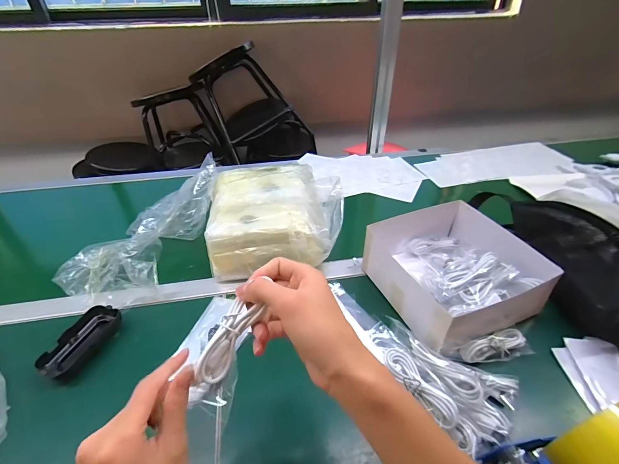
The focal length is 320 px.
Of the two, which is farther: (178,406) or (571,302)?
(571,302)

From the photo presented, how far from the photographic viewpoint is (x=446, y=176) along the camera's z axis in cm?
87.3

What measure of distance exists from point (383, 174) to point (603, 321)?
539 millimetres

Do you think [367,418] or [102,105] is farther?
[102,105]

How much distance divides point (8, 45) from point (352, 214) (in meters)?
2.253

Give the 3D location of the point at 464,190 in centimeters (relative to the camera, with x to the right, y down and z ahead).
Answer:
(39.3, -10.5, 81.8)

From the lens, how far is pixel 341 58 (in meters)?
1.439

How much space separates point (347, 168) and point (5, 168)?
225.9 centimetres

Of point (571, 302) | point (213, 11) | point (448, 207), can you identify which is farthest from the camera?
point (213, 11)

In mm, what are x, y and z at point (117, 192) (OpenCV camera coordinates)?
(-1164, -244, 1957)

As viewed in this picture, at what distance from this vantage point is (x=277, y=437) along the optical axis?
1.307 ft

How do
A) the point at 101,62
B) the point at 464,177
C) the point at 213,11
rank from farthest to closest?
1. the point at 101,62
2. the point at 213,11
3. the point at 464,177

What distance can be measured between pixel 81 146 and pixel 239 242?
2.309 meters

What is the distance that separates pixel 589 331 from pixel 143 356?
67.5 centimetres

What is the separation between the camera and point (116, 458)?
0.210 metres

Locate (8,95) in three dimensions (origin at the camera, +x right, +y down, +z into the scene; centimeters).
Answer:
(-178.6, -81.0, 190.7)

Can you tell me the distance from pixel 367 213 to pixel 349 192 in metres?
0.078

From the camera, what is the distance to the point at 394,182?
0.830m

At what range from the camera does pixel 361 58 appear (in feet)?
4.558

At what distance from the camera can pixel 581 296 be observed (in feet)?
1.561

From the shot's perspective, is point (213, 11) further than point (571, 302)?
Yes

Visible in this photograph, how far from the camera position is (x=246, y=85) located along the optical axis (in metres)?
1.513

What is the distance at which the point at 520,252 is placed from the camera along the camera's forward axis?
505 mm
